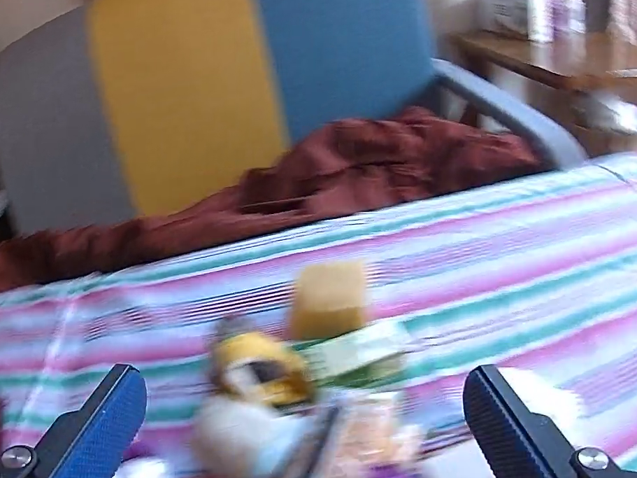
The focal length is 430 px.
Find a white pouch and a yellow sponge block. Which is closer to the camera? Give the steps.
White pouch: at (236, 435), depth ≈ 23.4 cm
Yellow sponge block: at (326, 298), depth ≈ 32.8 cm
Depths: 23.4 < 32.8
Answer: white pouch
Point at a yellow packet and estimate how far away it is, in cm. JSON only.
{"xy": [257, 372], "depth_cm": 26.9}
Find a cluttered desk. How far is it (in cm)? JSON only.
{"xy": [628, 64], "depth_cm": 74.1}
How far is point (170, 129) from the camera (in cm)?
87.9
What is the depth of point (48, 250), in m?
0.56
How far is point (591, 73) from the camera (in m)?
0.69
